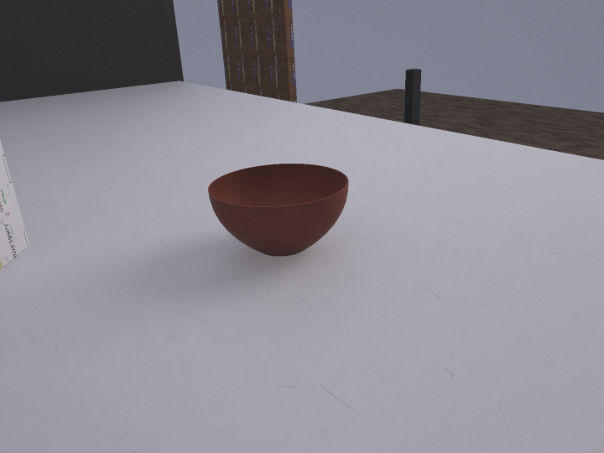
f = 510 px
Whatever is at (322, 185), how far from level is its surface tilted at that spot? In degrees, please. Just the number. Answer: 72
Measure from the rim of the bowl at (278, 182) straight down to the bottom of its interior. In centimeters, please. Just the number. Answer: 4
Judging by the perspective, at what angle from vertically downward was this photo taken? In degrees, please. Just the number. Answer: 67
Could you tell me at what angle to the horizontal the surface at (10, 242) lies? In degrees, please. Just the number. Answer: 90
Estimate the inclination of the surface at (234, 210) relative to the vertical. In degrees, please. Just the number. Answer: 4
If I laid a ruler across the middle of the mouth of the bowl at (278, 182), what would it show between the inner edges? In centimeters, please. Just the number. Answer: 9
